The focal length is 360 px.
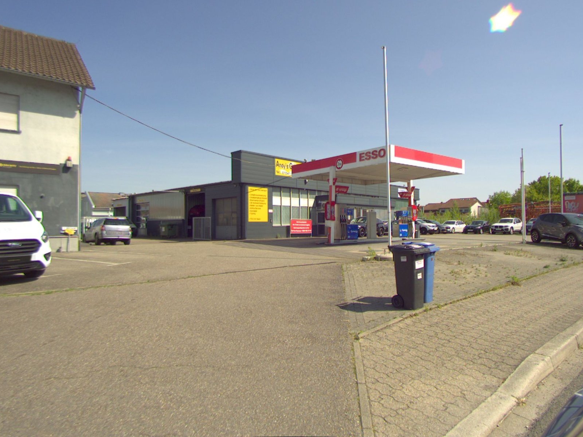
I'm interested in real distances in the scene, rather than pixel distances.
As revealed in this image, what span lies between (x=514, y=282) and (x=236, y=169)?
2063 cm

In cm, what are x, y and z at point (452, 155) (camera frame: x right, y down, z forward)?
(922, -350, 2059)

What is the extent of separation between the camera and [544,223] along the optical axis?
18478mm

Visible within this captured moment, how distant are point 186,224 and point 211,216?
11.5 m

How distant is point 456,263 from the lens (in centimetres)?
1001

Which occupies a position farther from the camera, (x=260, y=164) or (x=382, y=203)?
(x=382, y=203)

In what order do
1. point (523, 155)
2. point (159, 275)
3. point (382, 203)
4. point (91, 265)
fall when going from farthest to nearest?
point (382, 203), point (523, 155), point (91, 265), point (159, 275)

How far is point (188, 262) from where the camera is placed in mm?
11340

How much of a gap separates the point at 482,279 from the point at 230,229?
21.7 metres

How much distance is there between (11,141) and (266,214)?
16.1 metres

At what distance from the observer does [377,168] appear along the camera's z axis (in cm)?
2071

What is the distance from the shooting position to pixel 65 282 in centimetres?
790

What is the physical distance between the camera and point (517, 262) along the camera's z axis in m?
10.3

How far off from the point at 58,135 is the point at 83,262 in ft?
20.1

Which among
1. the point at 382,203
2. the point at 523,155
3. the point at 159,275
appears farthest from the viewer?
the point at 382,203

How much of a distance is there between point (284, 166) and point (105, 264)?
1881cm

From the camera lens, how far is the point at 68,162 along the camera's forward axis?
14.4 m

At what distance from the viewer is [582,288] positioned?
22.8 feet

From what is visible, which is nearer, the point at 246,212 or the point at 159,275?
the point at 159,275

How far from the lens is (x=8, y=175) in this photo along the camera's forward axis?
13.4 metres

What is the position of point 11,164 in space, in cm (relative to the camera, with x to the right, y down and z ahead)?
(-1034, -195, 1347)

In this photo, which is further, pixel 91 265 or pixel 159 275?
pixel 91 265

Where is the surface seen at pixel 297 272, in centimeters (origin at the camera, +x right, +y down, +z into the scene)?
(14, 128, 894)
